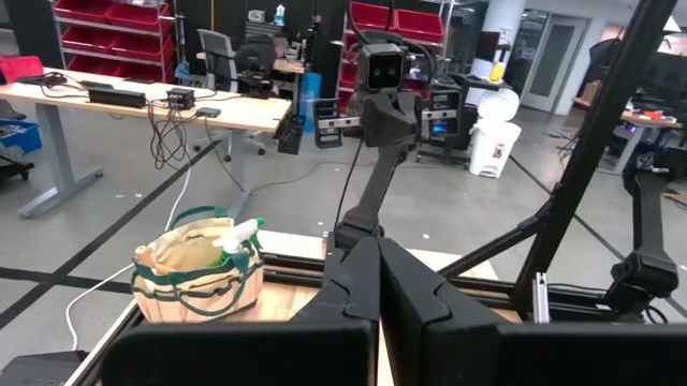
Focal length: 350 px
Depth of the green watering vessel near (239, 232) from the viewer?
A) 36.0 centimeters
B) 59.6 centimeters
B) 59.6 centimeters
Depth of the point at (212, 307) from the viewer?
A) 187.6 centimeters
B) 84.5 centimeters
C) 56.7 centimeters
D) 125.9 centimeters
C) 56.7 centimeters
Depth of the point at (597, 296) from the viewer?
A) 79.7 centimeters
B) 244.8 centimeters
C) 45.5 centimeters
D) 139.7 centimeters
A) 79.7 centimeters
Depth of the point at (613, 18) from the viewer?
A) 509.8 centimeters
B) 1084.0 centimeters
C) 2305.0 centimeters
A) 509.8 centimeters
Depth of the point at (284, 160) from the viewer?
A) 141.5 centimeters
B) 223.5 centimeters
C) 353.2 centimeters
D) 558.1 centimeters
C) 353.2 centimeters
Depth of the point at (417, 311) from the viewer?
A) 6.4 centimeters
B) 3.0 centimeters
A) 6.4 centimeters
